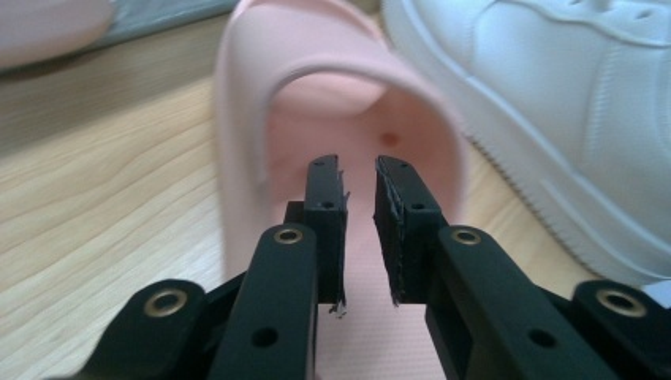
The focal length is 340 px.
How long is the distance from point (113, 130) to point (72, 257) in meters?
0.06

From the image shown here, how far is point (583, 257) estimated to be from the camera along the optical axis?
0.19 m

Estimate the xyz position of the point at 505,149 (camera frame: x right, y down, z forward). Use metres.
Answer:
(0.104, -0.025, 0.210)

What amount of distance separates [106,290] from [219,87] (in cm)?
11.0

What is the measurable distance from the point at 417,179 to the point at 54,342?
133 millimetres

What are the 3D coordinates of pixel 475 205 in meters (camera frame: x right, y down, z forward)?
(0.082, 0.009, 0.200)

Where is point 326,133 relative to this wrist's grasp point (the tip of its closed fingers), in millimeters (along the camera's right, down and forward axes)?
(-10, -27, 85)

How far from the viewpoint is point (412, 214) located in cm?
8.2

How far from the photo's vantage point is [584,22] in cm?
16.9

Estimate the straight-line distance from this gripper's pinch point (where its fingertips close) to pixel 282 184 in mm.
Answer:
72

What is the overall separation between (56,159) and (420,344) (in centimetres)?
17.9

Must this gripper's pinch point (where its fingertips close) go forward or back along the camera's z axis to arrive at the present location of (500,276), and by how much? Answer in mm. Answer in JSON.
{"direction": "back", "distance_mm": 43}

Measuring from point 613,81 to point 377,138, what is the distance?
114 mm

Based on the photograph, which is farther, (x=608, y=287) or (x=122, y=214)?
(x=122, y=214)

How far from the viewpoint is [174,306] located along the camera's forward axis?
0.06 m

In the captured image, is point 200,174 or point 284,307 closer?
point 284,307

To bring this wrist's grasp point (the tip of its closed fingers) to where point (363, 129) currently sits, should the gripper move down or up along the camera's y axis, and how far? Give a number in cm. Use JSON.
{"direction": "up", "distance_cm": 3.0}

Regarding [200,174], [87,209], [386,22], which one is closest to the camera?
[87,209]

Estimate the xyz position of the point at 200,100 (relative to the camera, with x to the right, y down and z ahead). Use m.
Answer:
(-0.073, -0.048, 0.185)

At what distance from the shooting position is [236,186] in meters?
0.15

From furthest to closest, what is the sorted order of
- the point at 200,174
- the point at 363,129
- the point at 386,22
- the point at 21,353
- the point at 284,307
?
the point at 386,22
the point at 363,129
the point at 200,174
the point at 21,353
the point at 284,307

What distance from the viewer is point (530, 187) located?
20.4 centimetres

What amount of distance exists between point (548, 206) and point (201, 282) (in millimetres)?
191

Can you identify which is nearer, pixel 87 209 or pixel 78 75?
pixel 87 209

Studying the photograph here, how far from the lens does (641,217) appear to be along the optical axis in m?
0.17

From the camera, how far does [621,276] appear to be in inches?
7.35

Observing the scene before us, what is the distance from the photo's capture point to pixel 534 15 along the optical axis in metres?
0.19
